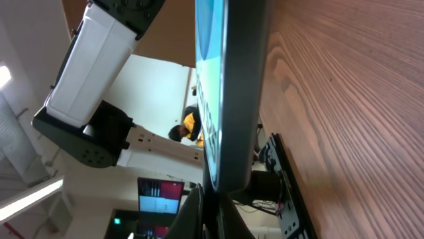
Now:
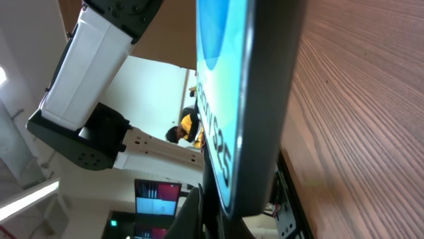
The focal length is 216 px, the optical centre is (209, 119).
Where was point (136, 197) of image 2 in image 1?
[139, 195]
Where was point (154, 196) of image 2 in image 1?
[157, 195]
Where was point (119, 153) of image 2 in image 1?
[123, 150]
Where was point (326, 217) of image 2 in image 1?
[330, 216]
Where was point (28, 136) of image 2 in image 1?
[32, 134]
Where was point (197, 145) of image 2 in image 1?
[199, 144]
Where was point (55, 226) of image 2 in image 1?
[59, 223]
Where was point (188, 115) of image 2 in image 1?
[191, 114]
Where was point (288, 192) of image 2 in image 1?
[291, 191]
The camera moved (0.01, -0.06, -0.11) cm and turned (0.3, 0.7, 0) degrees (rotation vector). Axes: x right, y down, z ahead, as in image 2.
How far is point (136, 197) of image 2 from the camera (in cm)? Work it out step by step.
Same point in image 1: (139, 195)
Lens distortion: small
With the camera's turn undone = (139, 195) rotated by (-0.3, -0.7, 0) degrees = (136, 197)
Parallax in x = 136 - 136 = 0 px, too small to triangulate
Depth ≈ 156.7 cm
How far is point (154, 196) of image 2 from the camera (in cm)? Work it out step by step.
Same point in image 1: (157, 195)
Lens distortion: small
With the camera's turn undone = (157, 195) rotated by (-0.3, -0.7, 0) degrees = (154, 197)
Parallax in y = 197 - 196 = 1 px, too small to triangulate
Depth ≈ 157.0 cm
